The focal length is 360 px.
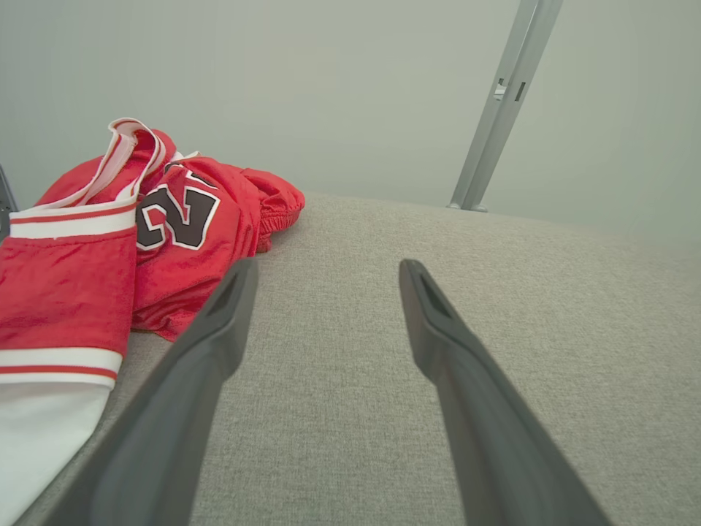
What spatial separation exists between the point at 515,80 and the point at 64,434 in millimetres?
809

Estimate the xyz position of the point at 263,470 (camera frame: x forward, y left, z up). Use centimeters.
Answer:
(18.2, 4.5, -10.8)

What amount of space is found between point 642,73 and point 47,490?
1.004 meters

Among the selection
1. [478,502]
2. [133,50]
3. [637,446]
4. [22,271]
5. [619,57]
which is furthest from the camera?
[619,57]

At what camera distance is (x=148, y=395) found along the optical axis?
0.061 meters

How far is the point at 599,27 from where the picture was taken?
0.634 meters

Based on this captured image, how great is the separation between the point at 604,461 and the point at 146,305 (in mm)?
294

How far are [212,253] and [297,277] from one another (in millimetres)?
85

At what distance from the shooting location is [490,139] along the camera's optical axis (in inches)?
29.12

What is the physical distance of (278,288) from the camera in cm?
28.4

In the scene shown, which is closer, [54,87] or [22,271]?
[22,271]

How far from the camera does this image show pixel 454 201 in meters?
0.817

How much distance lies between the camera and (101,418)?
180 mm

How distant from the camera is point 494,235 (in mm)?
430

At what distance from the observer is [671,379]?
280mm

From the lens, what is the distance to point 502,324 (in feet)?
0.970

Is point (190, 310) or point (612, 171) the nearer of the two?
point (190, 310)

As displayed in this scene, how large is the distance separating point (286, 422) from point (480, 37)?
0.698m

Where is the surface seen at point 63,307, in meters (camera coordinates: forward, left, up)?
(0.169, 0.148, -0.024)

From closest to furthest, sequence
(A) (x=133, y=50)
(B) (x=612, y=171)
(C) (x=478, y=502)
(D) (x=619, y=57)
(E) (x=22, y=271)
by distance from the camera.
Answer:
1. (C) (x=478, y=502)
2. (E) (x=22, y=271)
3. (A) (x=133, y=50)
4. (D) (x=619, y=57)
5. (B) (x=612, y=171)

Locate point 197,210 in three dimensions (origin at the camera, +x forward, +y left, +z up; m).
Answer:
(0.239, 0.107, 0.037)

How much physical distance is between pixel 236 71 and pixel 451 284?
54.6cm

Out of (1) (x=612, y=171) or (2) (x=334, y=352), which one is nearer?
(2) (x=334, y=352)
